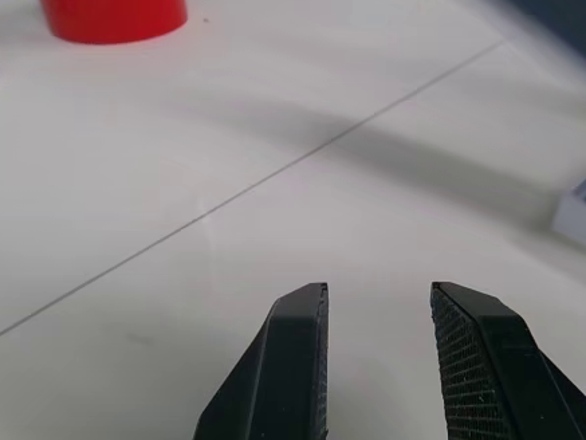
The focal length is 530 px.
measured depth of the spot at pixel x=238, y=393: 6.7 cm.
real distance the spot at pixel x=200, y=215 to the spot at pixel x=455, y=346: 17.5 cm.
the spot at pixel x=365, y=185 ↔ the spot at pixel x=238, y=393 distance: 19.8 cm.
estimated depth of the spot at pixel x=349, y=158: 27.5 cm.
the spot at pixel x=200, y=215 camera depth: 24.2 cm.
